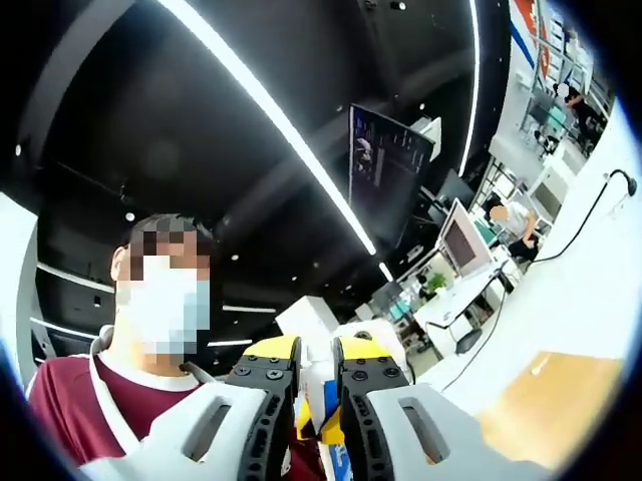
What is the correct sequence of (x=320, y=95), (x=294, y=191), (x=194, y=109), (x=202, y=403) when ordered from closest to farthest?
1. (x=202, y=403)
2. (x=194, y=109)
3. (x=320, y=95)
4. (x=294, y=191)

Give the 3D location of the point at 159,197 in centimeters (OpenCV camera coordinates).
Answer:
(-190.5, -53.5, 201.9)

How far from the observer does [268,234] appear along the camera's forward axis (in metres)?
3.376

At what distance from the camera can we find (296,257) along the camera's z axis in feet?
13.359

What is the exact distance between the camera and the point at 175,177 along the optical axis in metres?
1.972

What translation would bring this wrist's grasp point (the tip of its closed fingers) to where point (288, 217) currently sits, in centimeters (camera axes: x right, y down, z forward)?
(-46.0, -43.1, 316.0)

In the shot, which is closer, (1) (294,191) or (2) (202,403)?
(2) (202,403)

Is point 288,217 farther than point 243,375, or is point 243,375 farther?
point 288,217

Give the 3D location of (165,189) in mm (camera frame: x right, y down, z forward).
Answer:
(-1809, -620, 1997)

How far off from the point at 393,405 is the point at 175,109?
2.378 meters

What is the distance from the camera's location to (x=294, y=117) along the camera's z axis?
224.2 centimetres

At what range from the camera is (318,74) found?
1.919 m

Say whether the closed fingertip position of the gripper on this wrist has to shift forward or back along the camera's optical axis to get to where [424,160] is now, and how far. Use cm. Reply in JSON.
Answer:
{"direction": "forward", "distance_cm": 48.0}

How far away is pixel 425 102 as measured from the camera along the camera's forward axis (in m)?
2.712

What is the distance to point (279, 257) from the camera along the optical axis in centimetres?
385.9

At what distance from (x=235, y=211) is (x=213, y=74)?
184.0cm

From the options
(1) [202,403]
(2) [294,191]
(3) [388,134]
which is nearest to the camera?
(1) [202,403]

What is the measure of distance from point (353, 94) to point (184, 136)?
2139mm

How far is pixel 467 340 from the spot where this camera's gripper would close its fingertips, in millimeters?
743

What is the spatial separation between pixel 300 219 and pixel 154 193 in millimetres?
2241

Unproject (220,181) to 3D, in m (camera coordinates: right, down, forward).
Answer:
(-1.194, -0.742, 2.350)

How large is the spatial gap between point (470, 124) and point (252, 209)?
4945 mm

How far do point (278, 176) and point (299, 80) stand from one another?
4.240 ft

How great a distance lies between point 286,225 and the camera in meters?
3.398

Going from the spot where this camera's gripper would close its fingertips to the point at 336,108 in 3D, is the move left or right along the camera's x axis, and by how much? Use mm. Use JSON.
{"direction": "right", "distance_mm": 243}

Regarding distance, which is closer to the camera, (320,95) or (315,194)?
(320,95)

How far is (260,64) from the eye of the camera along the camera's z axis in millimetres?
1578
